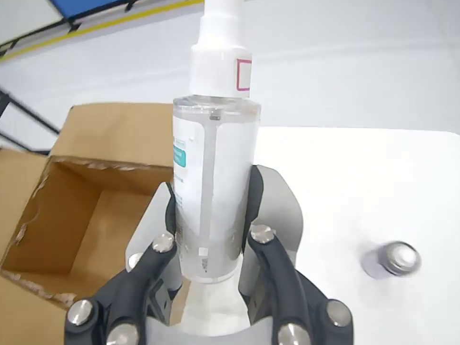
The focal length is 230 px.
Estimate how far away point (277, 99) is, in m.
1.297
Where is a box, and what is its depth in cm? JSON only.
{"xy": [60, 213], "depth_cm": 48.1}
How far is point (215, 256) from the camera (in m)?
0.113
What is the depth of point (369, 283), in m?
0.355
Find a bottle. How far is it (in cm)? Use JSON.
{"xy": [212, 171], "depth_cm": 9.6}
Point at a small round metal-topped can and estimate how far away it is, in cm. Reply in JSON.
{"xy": [390, 260], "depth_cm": 28.7}
